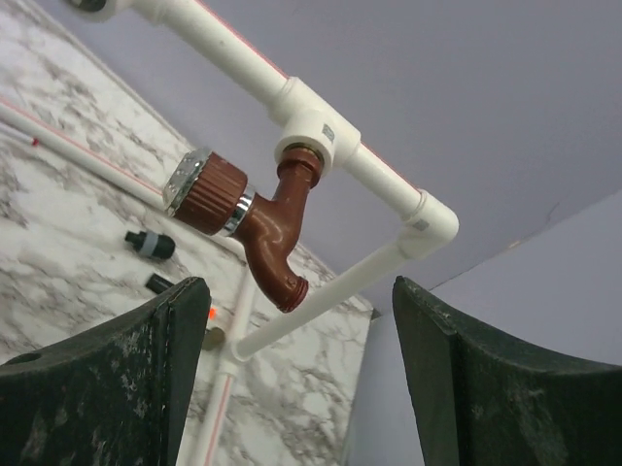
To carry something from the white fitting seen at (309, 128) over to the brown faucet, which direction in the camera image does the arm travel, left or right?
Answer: left
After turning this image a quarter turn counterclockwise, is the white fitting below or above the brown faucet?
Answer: above
